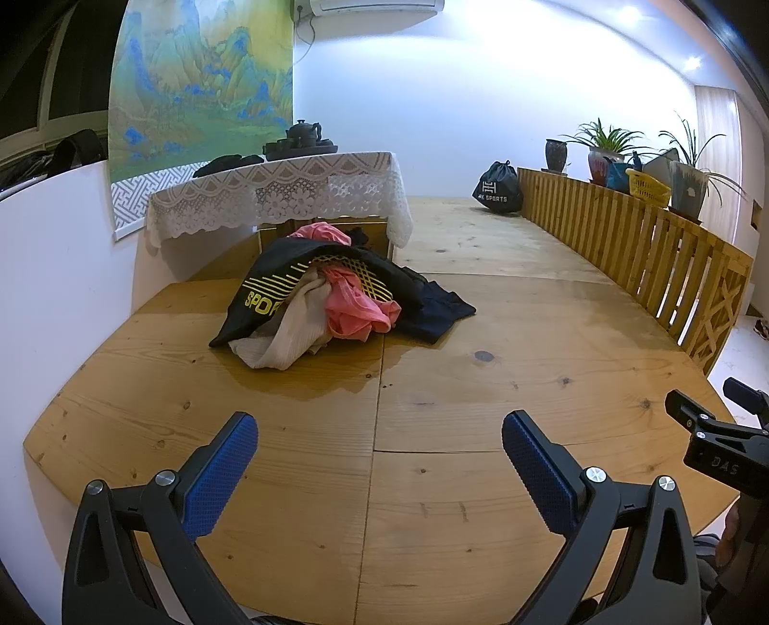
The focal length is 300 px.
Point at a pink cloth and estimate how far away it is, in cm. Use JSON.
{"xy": [353, 313], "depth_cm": 41.4}
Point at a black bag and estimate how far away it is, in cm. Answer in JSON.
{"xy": [498, 189], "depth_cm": 133.6}
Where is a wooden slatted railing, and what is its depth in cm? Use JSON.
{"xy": [610, 235], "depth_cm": 70.1}
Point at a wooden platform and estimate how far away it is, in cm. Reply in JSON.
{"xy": [380, 504], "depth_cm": 25.3}
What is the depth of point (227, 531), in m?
0.213
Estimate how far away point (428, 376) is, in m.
0.413
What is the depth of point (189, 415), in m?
0.341
